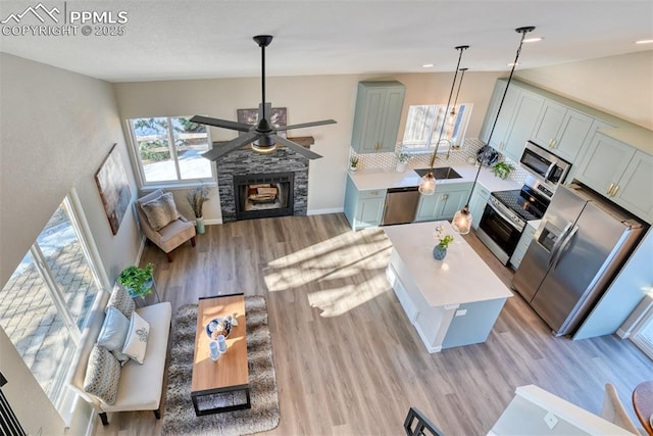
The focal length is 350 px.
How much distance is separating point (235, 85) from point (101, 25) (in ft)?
11.4

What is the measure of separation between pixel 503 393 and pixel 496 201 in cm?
289

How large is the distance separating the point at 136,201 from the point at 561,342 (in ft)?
20.3

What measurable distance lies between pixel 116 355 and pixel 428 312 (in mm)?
3385

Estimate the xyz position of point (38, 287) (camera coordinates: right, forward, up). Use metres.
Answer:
(-2.38, 2.89, -0.57)

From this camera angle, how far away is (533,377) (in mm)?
4047

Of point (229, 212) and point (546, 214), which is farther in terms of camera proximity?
point (229, 212)

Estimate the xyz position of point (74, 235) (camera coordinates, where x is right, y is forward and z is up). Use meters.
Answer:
(-2.55, 3.55, -0.18)

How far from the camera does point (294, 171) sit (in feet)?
20.1

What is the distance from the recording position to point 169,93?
4961mm

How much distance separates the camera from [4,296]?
257 centimetres

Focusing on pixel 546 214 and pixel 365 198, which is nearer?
pixel 546 214

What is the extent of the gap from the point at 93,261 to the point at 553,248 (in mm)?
5416

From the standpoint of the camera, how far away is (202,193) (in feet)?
19.0

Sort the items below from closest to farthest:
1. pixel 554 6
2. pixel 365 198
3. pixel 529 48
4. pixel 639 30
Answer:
pixel 554 6
pixel 639 30
pixel 529 48
pixel 365 198

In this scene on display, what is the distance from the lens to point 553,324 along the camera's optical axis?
14.9 ft

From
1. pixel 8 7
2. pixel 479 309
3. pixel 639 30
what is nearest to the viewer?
pixel 8 7

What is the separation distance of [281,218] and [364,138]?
2.12m

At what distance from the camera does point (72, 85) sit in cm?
349

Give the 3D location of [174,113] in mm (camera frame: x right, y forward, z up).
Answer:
(-2209, 5109, 1517)

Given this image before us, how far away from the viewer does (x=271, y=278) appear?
5203 millimetres

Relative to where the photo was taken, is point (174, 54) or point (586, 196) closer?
point (174, 54)

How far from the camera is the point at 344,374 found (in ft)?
13.1
